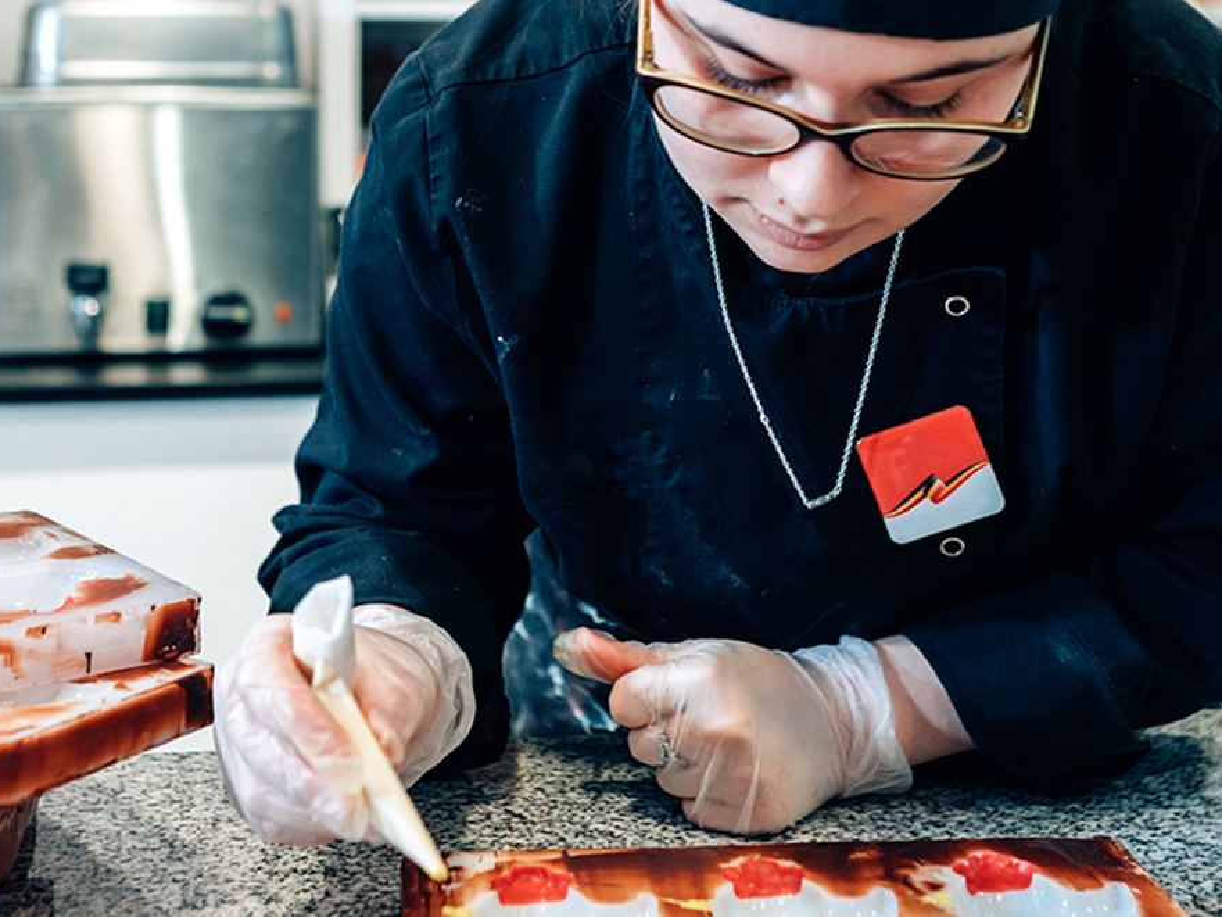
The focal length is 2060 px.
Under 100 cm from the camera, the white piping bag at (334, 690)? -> yes
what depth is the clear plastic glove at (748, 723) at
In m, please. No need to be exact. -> about 0.70 m
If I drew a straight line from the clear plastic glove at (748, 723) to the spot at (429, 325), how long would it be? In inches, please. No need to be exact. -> about 8 in
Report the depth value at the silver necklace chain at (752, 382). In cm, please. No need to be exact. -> about 79 cm
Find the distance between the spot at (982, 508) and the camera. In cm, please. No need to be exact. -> about 79 cm
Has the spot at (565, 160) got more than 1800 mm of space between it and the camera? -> no
